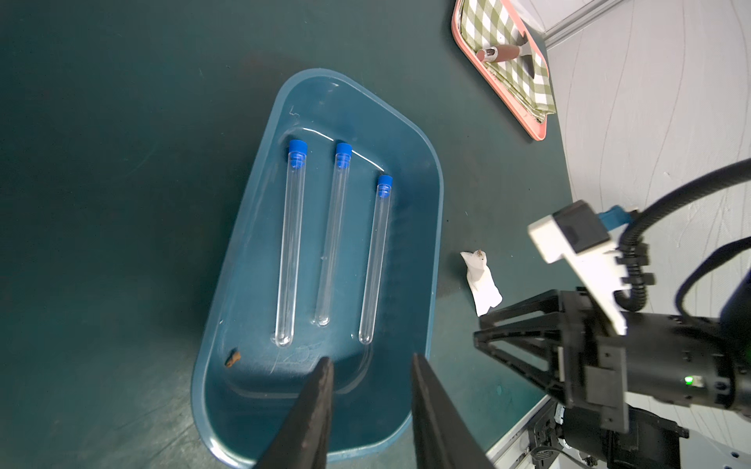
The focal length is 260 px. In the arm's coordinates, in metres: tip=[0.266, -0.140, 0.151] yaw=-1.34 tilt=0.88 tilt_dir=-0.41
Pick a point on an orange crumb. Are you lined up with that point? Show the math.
Orange crumb: pixel (233, 358)
Going straight down, the gripper lands at: (268, 326)
Offset right in the picture ≈ -0.023 m
Offset up in the picture ≈ -0.018 m
Picture right, in the arm's axes = (cos(yaw), sin(yaw)) = (cos(-1.34), sin(-1.34)) = (0.229, -0.973)
Picture up, in the arm's axes = (-sin(yaw), cos(yaw)) = (0.973, 0.229)
Move = offset right · picture right + offset up · picture up = -0.023 · (0.229, -0.973) + (-0.018) · (0.973, 0.229) = (-0.023, 0.018) m
Target = tip + move = (0.266, -0.140) + (-0.023, 0.018) = (0.243, -0.122) m
Length of the move = √((-0.023)² + 0.018²) = 0.029 m
Lined up (within 0.02 m)? 0.029 ≥ 0.02, so no
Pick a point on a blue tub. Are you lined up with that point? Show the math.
Blue tub: pixel (435, 227)
Going straight down, the gripper lands at: (268, 326)
Offset right in the picture ≈ 0.125 m
Offset up in the picture ≈ 0.076 m
Picture right, in the arm's axes = (cos(yaw), sin(yaw)) = (cos(-1.34), sin(-1.34)) = (0.229, -0.973)
Picture up, in the arm's axes = (-sin(yaw), cos(yaw)) = (0.973, 0.229)
Move = offset right · picture right + offset up · picture up = 0.125 · (0.229, -0.973) + 0.076 · (0.973, 0.229) = (0.103, -0.104) m
Target = tip + move = (0.266, -0.140) + (0.103, -0.104) = (0.369, -0.244) m
Length of the move = √(0.103² + (-0.104)²) = 0.146 m
Lined up (within 0.02 m)? 0.146 ≥ 0.02, so no
